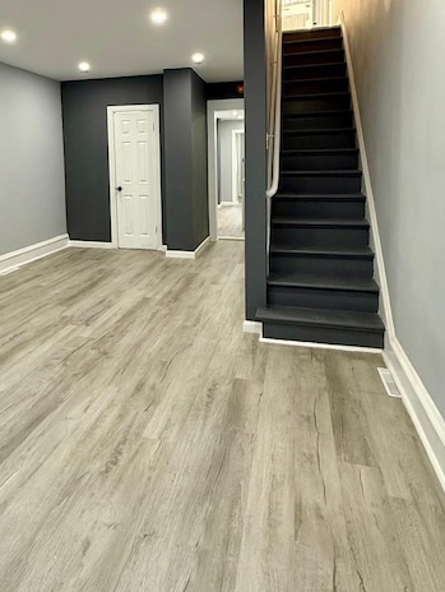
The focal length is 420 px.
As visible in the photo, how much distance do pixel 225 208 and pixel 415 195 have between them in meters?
8.05

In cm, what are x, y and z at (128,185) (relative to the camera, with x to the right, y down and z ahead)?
(-142, -166, 590)

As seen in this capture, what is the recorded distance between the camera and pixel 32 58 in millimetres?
4146

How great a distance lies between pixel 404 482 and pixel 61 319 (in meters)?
2.69

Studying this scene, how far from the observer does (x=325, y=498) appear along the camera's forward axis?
1.98 m

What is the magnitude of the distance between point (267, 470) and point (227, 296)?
94.0 inches

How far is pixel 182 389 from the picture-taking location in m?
2.68

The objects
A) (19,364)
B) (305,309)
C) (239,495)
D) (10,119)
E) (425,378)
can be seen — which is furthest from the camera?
(10,119)

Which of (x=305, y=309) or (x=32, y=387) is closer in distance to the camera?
(x=32, y=387)

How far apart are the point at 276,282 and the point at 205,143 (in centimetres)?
355

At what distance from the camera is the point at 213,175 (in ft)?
21.2

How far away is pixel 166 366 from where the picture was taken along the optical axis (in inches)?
115

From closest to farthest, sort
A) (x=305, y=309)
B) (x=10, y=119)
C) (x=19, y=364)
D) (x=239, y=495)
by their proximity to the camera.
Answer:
(x=239, y=495)
(x=19, y=364)
(x=305, y=309)
(x=10, y=119)

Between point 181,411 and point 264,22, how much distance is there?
2.74 m

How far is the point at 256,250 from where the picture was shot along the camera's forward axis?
330cm

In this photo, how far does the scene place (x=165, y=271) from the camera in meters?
5.22

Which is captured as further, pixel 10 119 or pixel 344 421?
pixel 10 119

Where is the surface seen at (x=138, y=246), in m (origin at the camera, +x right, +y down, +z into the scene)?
(-1.30, -0.78, 6.21)

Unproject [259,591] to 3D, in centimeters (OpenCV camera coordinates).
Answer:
(9, 88, 159)

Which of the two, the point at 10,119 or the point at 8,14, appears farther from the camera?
the point at 10,119

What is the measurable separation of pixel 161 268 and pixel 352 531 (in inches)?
153

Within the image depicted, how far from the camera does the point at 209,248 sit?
6.46 metres

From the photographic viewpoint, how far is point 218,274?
202 inches
